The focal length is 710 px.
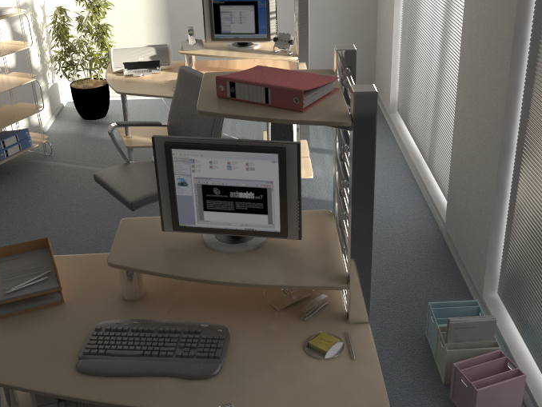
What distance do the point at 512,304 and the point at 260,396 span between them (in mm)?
1794

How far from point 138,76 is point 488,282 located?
2828 millimetres

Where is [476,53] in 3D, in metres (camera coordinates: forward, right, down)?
(3.62, 1.07, -0.78)

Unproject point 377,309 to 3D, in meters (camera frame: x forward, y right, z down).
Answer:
(3.74, 0.56, 0.56)

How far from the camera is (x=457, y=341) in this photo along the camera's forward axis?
316cm

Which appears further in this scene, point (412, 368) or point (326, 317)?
point (412, 368)

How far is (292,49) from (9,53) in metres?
2.02

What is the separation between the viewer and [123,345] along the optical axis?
235 cm

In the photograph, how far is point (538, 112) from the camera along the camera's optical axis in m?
3.01

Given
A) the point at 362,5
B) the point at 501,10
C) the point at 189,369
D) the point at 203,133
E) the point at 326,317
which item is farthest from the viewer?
the point at 362,5

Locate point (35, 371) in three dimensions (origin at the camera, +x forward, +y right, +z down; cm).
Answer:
(229, -74, 53)

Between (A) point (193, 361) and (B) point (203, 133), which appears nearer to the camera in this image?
(A) point (193, 361)

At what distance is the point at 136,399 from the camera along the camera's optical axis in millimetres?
2160

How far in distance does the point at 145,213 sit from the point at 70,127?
187 cm

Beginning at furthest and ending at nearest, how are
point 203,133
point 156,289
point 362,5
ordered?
point 362,5
point 203,133
point 156,289

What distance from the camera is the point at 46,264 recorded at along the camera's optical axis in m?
2.72

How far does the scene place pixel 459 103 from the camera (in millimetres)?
3982

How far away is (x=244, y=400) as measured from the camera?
2135mm

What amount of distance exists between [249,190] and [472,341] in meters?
1.36

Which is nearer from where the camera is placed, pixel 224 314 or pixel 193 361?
pixel 193 361

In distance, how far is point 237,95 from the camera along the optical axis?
2278mm

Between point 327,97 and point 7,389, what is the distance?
1.60m

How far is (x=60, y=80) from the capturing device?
676 cm
